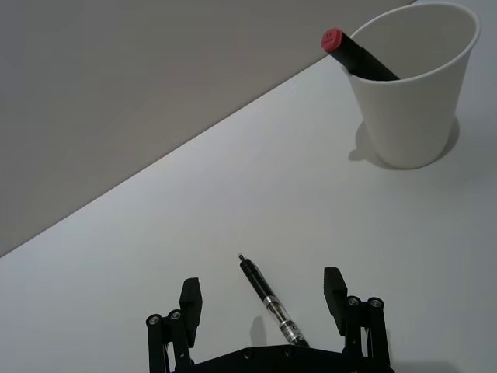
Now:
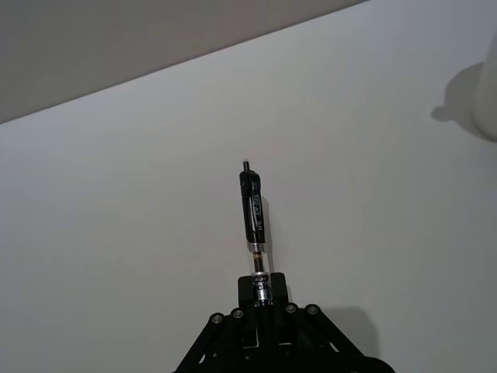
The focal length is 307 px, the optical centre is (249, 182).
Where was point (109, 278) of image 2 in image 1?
[127, 348]
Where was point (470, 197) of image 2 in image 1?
[383, 217]
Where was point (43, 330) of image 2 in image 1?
out of view
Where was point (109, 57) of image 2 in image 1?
[104, 170]
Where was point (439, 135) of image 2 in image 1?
[355, 173]
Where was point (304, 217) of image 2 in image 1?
[266, 262]
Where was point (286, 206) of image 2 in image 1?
[251, 257]
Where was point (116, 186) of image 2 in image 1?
[123, 272]
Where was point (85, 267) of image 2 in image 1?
[108, 343]
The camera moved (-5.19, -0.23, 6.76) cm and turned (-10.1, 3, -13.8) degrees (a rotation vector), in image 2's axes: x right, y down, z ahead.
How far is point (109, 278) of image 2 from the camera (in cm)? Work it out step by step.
Match in image 1: (127, 348)
Lens distortion: small
Without the rotation = (127, 348) rotated by (10.1, -3, 13.8) degrees = (88, 254)
Disparity in y = 254 - 278 = -24 px
Pixels from centre = 254 - 182 = 72 px
Depth = (focal length * move down - pixels from centre * move ahead) / disparity = (307 * (-0.23) - 72 * 6.76) / (-24) = (-70.61 - 486.72) / (-24) = -557.33 / (-24) = 23.2 cm
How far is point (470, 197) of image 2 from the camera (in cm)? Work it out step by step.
Match in image 1: (383, 217)
Lens distortion: small
Without the rotation = (383, 217) rotated by (10.1, -3, 13.8) degrees = (357, 191)
Disparity in x = 357 - 470 = -113 px
Pixels from centre = 357 - 249 = 108 px
Depth = (focal length * move right - pixels from centre * move ahead) / disparity = (307 * (-5.19) - 108 * 6.76) / (-113) = (-1593.33 - 730.08) / (-113) = -2323.41 / (-113) = 20.6 cm
